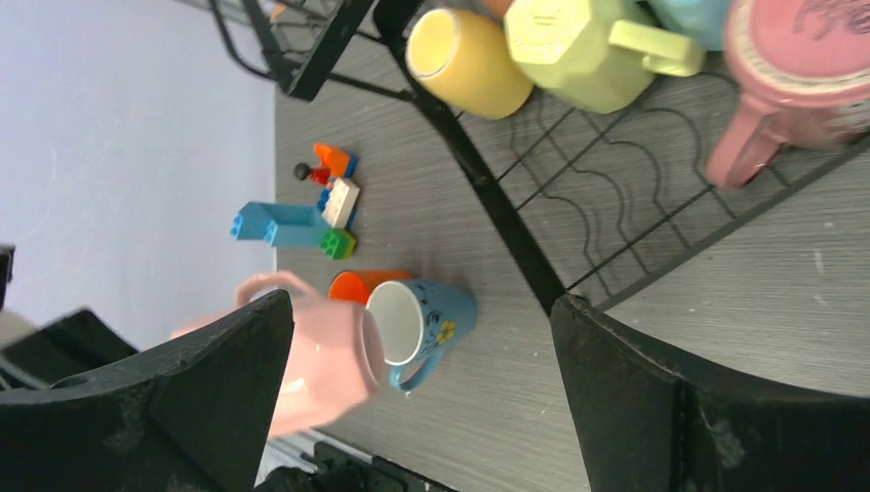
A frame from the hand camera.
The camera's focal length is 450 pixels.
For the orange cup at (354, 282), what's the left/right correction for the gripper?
Left by 83 mm
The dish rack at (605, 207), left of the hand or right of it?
Right
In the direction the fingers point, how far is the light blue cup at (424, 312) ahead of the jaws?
137 mm
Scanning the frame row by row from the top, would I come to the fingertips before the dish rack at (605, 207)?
No
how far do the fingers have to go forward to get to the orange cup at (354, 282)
219 mm
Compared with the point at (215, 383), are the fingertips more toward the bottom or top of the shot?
Top
